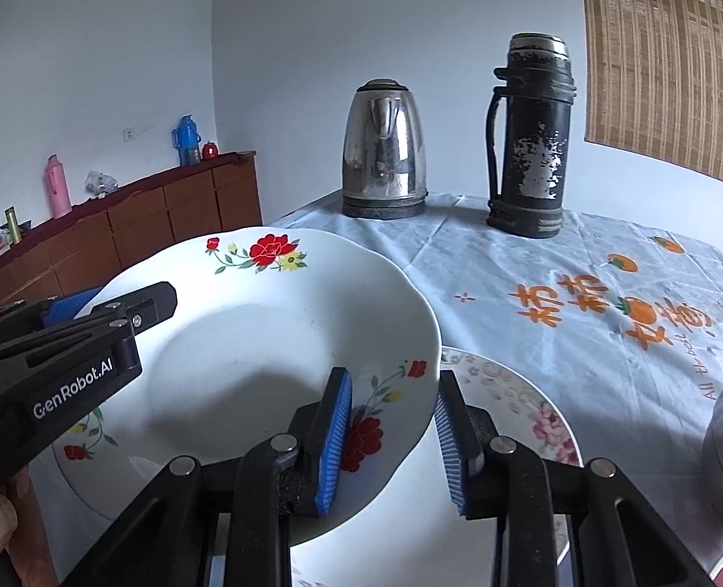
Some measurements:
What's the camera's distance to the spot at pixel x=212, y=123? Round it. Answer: Roughly 2.3 m from the viewpoint.
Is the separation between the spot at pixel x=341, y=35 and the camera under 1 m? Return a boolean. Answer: False
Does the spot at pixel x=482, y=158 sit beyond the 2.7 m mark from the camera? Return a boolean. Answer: False
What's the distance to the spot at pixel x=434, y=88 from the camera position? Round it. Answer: The camera is 1.5 m from the spot at pixel x=434, y=88.
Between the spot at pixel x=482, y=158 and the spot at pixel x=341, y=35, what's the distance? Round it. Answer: About 1.1 m, straight-line.
